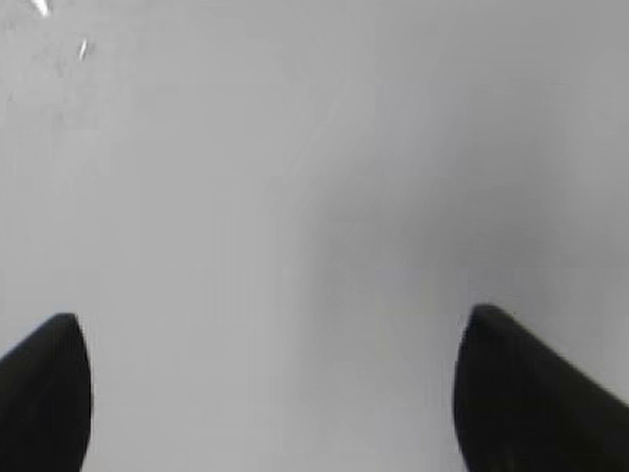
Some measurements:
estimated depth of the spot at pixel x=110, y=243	331 millimeters
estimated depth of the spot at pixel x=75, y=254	331 millimeters
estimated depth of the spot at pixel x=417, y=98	332 millimeters
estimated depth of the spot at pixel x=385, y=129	333 millimeters
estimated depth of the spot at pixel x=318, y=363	354 millimeters
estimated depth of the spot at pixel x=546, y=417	91 millimeters
